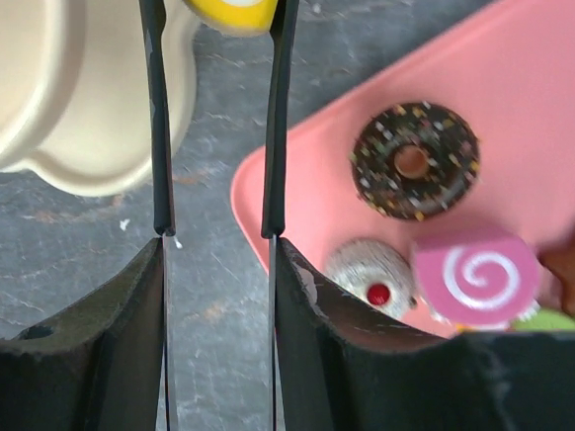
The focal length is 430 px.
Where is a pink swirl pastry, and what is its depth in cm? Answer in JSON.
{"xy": [476, 267], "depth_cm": 22.0}
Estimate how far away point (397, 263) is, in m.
0.252
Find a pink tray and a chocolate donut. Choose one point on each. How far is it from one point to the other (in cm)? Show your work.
Pink tray: pixel (532, 67), depth ≈ 22.9 cm
Chocolate donut: pixel (415, 149), depth ≈ 22.9 cm
Gap in the image plane ≈ 7.7 cm
Depth gap = 22.9 - 22.9 = 0.0 cm
Straight-line distance = √(gap in the image plane² + depth gap²) = √(7.7² + 0.0²) = 7.7 cm
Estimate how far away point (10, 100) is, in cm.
18.9
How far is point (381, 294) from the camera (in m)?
0.236
